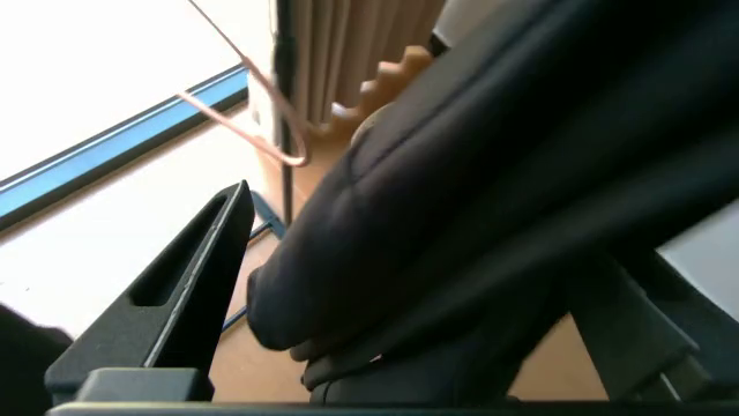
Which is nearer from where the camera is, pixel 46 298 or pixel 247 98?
pixel 46 298

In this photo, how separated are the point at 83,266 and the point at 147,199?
246mm

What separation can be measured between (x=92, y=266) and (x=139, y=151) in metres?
0.369

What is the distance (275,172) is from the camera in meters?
1.255

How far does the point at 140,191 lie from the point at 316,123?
1.945 ft

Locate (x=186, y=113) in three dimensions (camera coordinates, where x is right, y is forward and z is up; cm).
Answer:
(-59.3, 123.3, 30.8)

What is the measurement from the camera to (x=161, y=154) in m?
1.204

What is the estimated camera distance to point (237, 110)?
1.320 meters

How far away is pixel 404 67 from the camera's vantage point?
4.871 ft

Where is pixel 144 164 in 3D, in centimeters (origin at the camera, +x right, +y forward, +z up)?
(-70.1, 118.2, 13.5)

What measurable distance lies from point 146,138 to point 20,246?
0.444m

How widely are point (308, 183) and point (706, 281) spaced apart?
52.16 inches

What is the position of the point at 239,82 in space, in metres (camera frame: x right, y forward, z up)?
(-0.447, 1.320, 0.439)

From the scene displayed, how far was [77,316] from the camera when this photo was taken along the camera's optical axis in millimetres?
989

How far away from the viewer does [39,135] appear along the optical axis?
108.9 centimetres

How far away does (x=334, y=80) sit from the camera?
1.140 m

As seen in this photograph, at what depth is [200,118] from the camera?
1265mm

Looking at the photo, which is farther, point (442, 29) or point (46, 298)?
point (442, 29)

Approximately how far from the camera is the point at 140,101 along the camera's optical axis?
48.86 inches

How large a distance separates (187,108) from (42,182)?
45.6 centimetres
